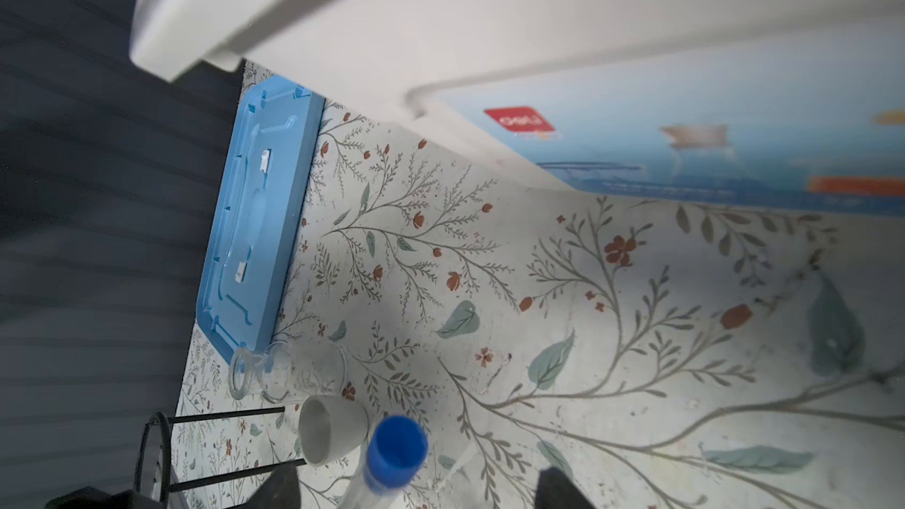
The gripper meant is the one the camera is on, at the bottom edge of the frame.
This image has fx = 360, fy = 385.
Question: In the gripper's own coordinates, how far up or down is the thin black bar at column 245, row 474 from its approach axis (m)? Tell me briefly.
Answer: It's 0.153 m down.

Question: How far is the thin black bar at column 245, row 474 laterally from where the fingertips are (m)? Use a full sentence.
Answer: The horizontal offset in the image from the tool tip to the thin black bar at column 245, row 474 is 0.125 m to the left.

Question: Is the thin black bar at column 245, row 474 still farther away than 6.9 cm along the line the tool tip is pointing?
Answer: yes

